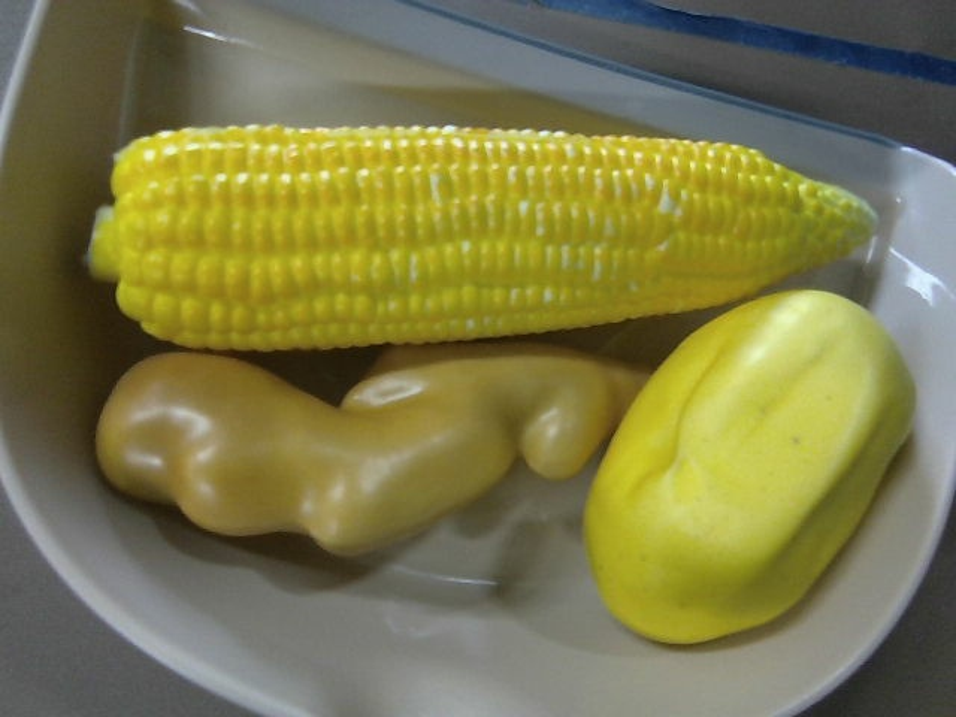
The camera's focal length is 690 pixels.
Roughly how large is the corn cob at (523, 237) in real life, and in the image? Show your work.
Real size ≈ 19.6 cm
Edge pixels: (93, 237), (870, 237)
Size in pixels = 870 − 93 = 777 px
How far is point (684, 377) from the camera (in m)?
0.161
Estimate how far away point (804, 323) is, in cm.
15.7
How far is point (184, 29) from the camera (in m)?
0.204
